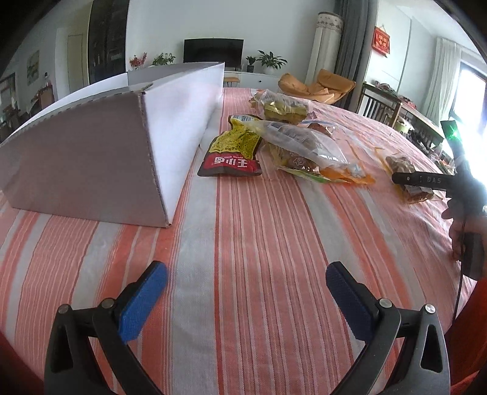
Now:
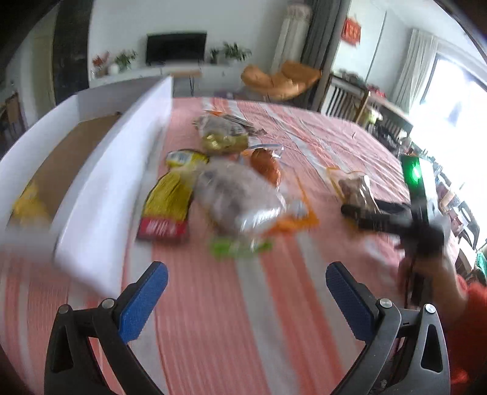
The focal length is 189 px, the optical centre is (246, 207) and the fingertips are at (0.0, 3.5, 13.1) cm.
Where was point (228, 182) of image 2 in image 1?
[298, 130]
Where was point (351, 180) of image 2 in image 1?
[396, 158]
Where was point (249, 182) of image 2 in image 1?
[317, 134]
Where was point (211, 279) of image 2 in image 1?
[282, 210]
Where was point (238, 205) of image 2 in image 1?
[311, 144]
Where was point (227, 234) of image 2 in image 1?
[299, 168]
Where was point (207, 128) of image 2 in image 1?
[268, 98]
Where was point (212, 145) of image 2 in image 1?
[274, 110]
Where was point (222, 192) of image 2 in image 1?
[293, 136]
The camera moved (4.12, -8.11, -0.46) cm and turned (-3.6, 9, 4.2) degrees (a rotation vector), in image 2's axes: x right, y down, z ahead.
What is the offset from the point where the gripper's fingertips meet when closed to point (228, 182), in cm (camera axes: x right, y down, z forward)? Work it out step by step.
Same point in image 1: (298, 130)
Lens distortion: too large to triangulate
Depth ≈ 21.7 cm
Right of the camera = (x − centre x) × depth / focal length = (228 − 246) × 21.7 / 189 = -2.1 cm
Down from the camera = (y − centre y) × depth / focal length = (182 − 207) × 21.7 / 189 = -2.9 cm
From the fingertips = (right, down, depth) − fingertips = (-2.1, -2.9, 21.7) − (0.0, 3.5, 13.1) = (-2.1, -6.4, 8.6) cm
Between the fingers? no
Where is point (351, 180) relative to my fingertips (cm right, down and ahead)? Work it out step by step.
Same point in image 1: (396, 158)
Lens distortion: too large to triangulate
Depth ≈ 29.9 cm
Right of the camera ≈ 18.9 cm
Down from the camera ≈ -4.9 cm
From the fingertips = (right, down, depth) − fingertips = (18.9, -4.9, 29.9) − (0.0, 3.5, 13.1) = (18.9, -8.4, 16.8) cm
Between the fingers? no
